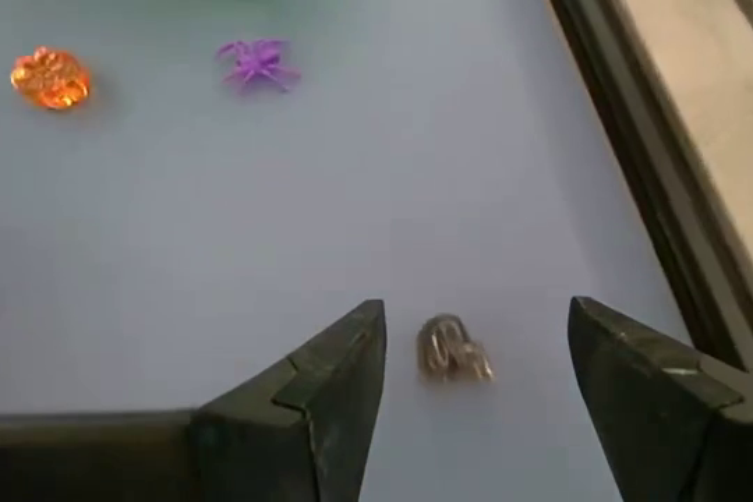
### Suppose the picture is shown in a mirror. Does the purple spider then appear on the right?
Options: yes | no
yes

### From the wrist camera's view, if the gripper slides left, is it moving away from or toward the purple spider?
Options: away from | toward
toward

